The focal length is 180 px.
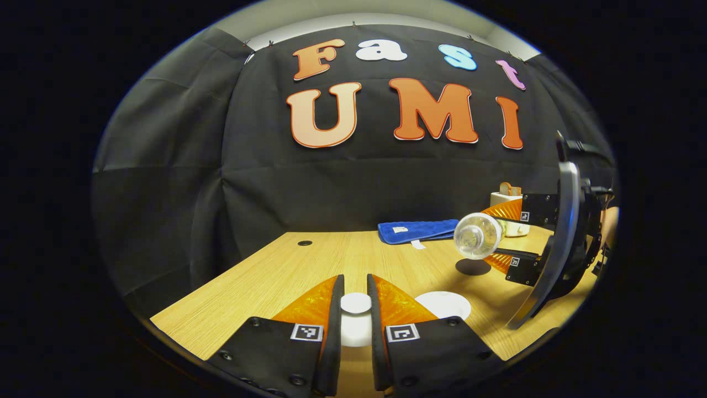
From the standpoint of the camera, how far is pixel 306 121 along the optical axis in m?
0.631

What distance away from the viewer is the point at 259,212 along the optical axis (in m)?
0.707

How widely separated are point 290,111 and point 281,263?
0.667m

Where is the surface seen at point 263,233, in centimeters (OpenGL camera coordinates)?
(-42.2, -16.6, -73.2)

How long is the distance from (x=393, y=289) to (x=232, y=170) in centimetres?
78.0

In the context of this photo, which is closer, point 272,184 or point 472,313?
point 472,313

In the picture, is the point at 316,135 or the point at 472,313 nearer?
the point at 472,313

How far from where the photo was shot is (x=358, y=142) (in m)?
0.639

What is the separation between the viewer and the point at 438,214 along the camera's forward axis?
0.669 metres

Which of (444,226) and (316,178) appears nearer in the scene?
(444,226)

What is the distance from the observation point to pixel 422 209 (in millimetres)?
676

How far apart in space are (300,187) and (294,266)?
0.378m

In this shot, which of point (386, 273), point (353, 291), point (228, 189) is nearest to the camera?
point (353, 291)

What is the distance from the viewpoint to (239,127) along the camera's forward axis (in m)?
0.591

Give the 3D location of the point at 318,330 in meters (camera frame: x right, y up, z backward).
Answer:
(-0.017, -0.072, -0.064)

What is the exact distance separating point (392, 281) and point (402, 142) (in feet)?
1.745

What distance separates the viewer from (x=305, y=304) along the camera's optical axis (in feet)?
0.318

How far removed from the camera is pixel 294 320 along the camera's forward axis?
0.253 feet

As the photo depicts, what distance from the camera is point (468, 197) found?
618 mm

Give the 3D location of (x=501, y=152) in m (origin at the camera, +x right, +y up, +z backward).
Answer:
(0.608, 0.233, -0.512)

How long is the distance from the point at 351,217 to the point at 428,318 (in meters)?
0.657

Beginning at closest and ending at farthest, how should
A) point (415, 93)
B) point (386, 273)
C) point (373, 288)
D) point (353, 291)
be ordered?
point (373, 288) < point (353, 291) < point (386, 273) < point (415, 93)

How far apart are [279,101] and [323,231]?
27.51 inches
